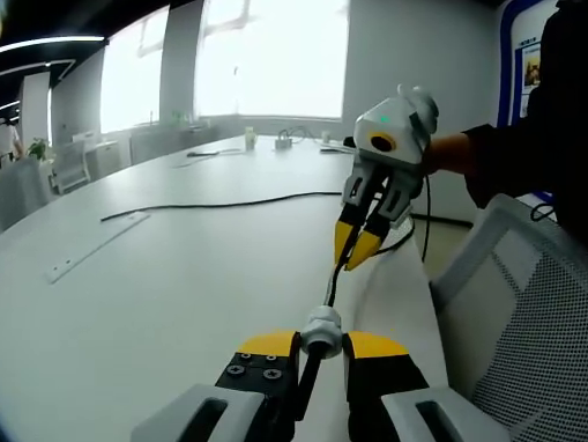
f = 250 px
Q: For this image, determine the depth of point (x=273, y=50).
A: 2116 mm.
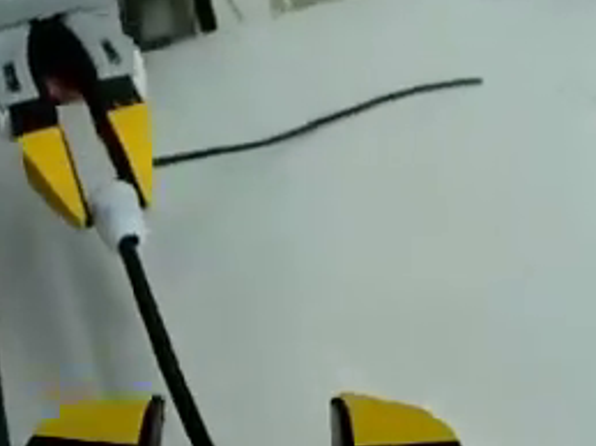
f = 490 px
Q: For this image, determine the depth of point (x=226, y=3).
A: 1852 mm.
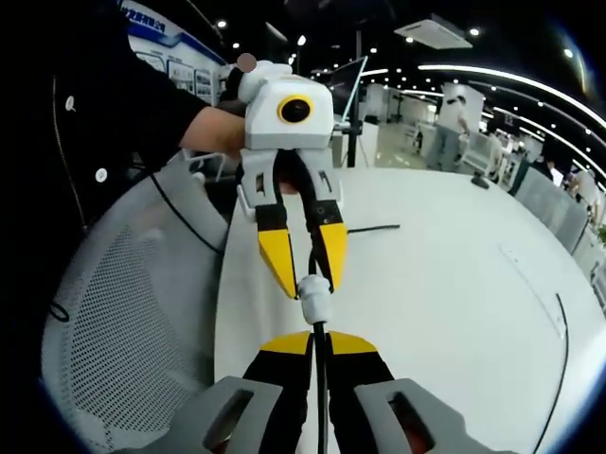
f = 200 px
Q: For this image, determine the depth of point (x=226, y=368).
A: 166 mm.
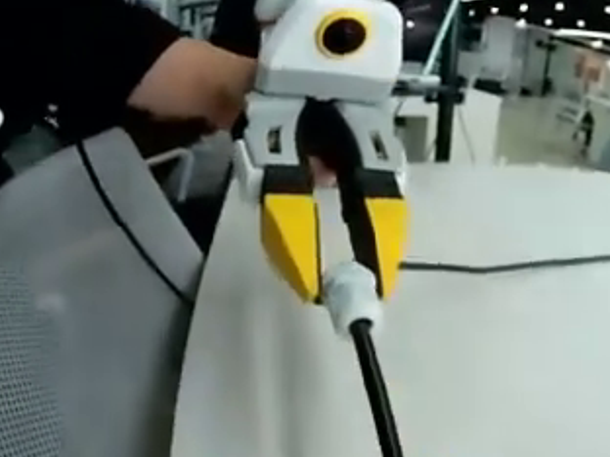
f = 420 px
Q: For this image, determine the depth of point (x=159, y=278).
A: 334 mm.
